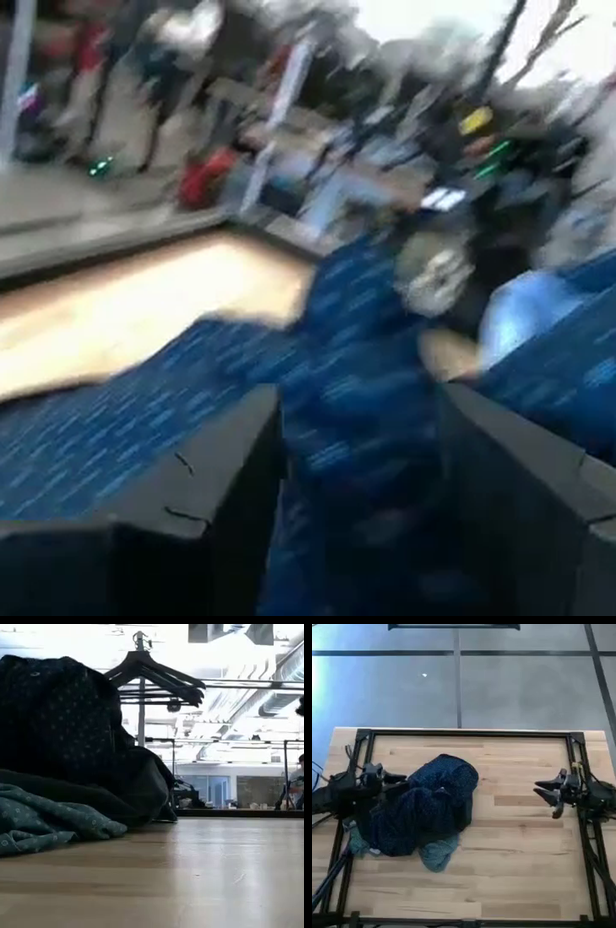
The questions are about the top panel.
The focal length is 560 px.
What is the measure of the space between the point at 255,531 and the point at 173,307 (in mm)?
464

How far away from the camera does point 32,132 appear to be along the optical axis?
3.63 metres

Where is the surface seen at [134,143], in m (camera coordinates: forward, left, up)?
(4.263, 1.344, 1.275)

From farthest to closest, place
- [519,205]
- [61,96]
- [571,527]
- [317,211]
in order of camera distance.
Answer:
[61,96]
[317,211]
[519,205]
[571,527]

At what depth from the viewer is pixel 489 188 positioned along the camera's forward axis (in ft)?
1.87

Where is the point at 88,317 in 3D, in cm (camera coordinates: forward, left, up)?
(45.2, 18.1, -0.8)

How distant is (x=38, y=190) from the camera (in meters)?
3.14

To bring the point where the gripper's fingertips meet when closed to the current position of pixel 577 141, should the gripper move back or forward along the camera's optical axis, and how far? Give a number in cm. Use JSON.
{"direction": "forward", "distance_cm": 49.4}

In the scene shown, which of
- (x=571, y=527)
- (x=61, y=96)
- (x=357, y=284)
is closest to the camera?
(x=571, y=527)

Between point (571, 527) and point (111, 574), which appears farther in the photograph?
point (571, 527)

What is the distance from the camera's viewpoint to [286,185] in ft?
9.89

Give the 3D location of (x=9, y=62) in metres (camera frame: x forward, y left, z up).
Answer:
(3.298, 1.801, 1.480)

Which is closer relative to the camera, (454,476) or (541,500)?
(541,500)

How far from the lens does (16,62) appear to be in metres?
3.29

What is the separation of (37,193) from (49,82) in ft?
3.54

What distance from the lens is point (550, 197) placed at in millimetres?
547

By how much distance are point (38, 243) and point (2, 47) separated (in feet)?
5.45

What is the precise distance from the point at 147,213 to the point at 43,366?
3301 millimetres

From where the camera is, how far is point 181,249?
0.68 m

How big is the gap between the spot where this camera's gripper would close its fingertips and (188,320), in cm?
41.9

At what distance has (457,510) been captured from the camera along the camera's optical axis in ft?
0.30

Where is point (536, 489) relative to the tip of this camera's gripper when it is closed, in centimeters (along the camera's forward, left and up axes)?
(-4.2, -1.9, -0.2)

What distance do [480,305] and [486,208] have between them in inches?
7.58

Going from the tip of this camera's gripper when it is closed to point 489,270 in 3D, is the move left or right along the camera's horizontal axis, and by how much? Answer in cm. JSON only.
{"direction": "right", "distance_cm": 22.1}

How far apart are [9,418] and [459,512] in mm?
286

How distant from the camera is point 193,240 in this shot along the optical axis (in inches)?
28.32

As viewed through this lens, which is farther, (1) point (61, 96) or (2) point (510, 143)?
(1) point (61, 96)
